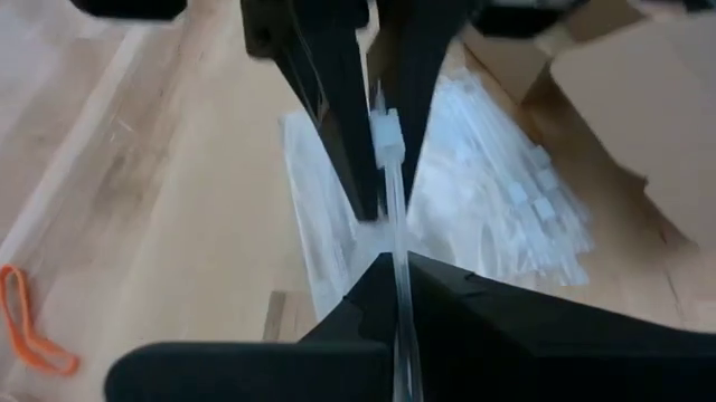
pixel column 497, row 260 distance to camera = 23.2 cm
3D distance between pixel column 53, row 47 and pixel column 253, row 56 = 30.6 cm
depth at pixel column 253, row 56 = 13.3 cm
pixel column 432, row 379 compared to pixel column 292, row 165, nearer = pixel column 432, row 379
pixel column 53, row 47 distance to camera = 31.5 cm
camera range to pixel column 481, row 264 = 23.1 cm
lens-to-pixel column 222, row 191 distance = 25.2 cm
